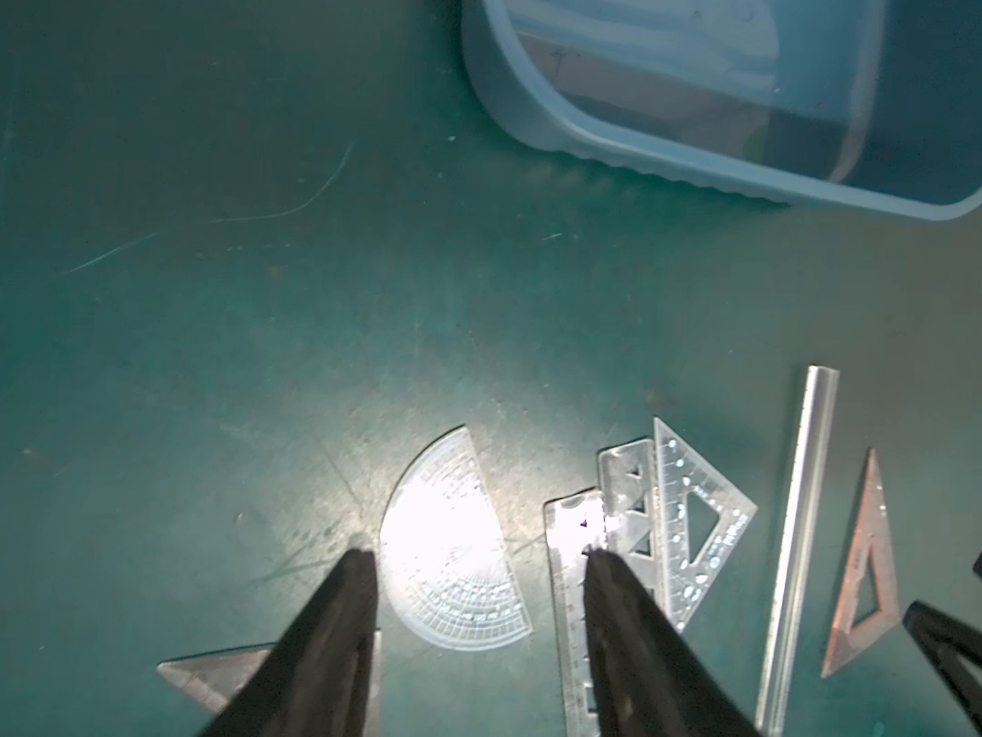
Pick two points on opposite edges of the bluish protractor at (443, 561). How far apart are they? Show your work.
True size ≈ 9.5 cm
Edge pixels: (412, 461), (471, 651)
Size in the image = sqrt((471 - 412)^2 + (651 - 461)^2) = 199 px
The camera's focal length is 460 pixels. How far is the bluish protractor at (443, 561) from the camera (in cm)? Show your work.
Distance from the camera = focal length * true size / size in the image = 460 * 9.5 / 199 = 22.0 cm
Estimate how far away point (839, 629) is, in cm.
28.9
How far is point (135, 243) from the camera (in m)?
0.166
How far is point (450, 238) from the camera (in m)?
0.197
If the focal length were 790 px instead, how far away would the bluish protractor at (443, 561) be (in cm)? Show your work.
Distance from the camera = focal length * true size / size in the image = 790 * 9.5 / 199 = 37.7 cm
